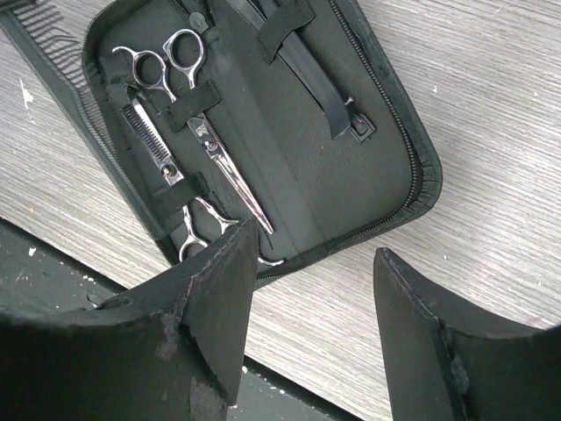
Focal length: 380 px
What is the range offset of pixel (328,234) behind pixel (180,341), in meters? 0.173 m.
What is the depth value of pixel (479,54), in meters? 0.211 m.
In this picture, how far from the camera is pixel (84,147), in meters? 0.299 m.
